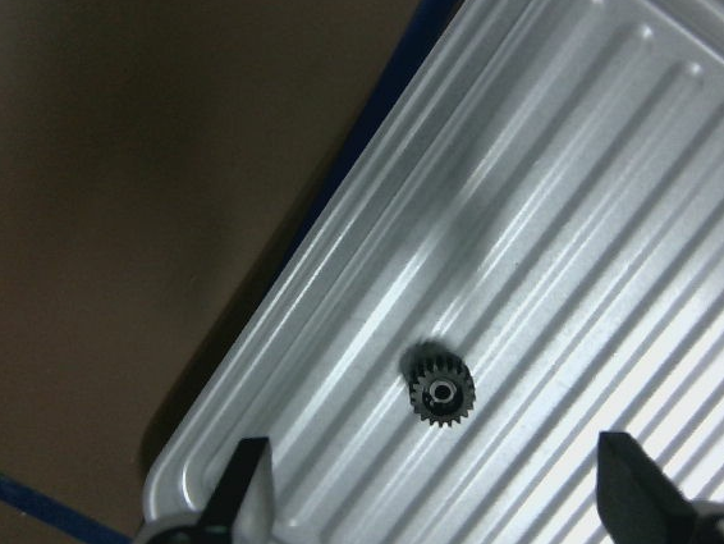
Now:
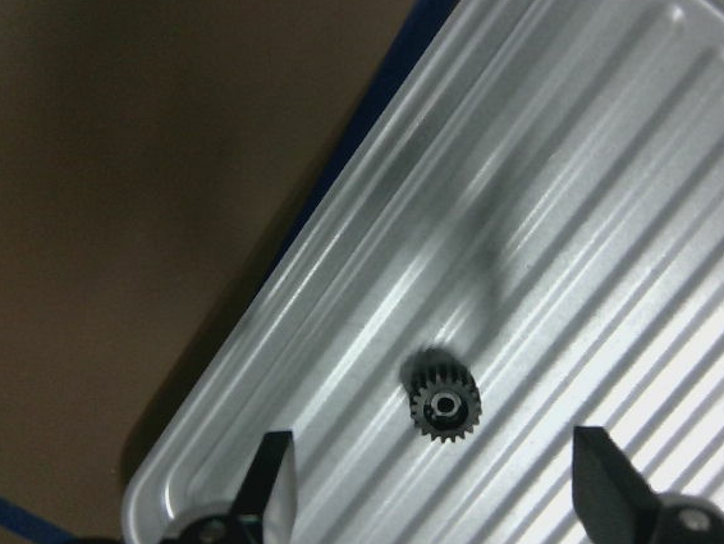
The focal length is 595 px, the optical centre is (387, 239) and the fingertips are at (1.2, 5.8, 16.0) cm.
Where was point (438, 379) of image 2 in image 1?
[435, 369]
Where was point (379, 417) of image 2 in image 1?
[381, 406]
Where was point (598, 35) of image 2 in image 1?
[575, 52]
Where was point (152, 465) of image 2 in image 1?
[170, 454]
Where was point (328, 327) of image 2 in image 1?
[332, 322]
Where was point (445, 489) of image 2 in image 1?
[444, 471]
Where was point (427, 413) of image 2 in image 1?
[426, 400]
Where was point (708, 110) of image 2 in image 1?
[676, 119]
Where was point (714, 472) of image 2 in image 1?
[693, 451]
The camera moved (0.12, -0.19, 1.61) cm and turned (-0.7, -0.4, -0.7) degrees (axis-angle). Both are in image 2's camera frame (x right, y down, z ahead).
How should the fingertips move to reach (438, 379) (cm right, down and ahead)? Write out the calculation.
Same point in image 1: (435, 369)
Lens distortion: small
Corrected for the turn = (435, 369) rotated by (0.7, 0.4, 0.7) degrees = (438, 362)
Shift in y = 362 - 379 = -17 px
Pixels from centre = 362 - 239 = 123 px
Depth = (focal length * move down - pixels from centre * move ahead) / shift = (595 * (-0.19) - 123 * 1.61) / (-17) = (-113.05 - 198.03) / (-17) = -311.08 / (-17) = 18.3 cm
Right of the camera = (x - centre x) * depth / focal length = (438 - 387) * 18.3 / 595 = 1.6 cm
Down from the camera = (y - centre y) * depth / focal length = (379 - 239) * 18.3 / 595 = 4.3 cm
From the fingertips = (right, down, depth) - fingertips = (1.6, 4.3, 18.3) - (1.2, 5.8, 16.0) = (0.4, -1.5, 2.3) cm
Is that point where the fingertips would close? no
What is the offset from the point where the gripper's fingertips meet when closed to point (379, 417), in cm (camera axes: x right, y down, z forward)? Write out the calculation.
Same point in image 1: (381, 406)
Lens distortion: small
Corrected for the turn = (381, 406) rotated by (0.7, 0.4, 0.7) degrees = (383, 398)
Shift in y = 398 - 417 = -19 px
Pixels from centre = 398 - 239 = 159 px
Depth = (focal length * move down - pixels from centre * move ahead) / shift = (595 * (-0.19) - 159 * 1.61) / (-19) = (-113.05 - 255.99) / (-19) = -369.04 / (-19) = 19.4 cm
Right of the camera = (x - centre x) * depth / focal length = (379 - 387) * 19.4 / 595 = -0.3 cm
Down from the camera = (y - centre y) * depth / focal length = (417 - 239) * 19.4 / 595 = 5.8 cm
From the fingertips = (right, down, depth) - fingertips = (-0.3, 5.8, 19.4) - (1.2, 5.8, 16.0) = (-1.5, 0.0, 3.4) cm
Is that point where the fingertips would close? no
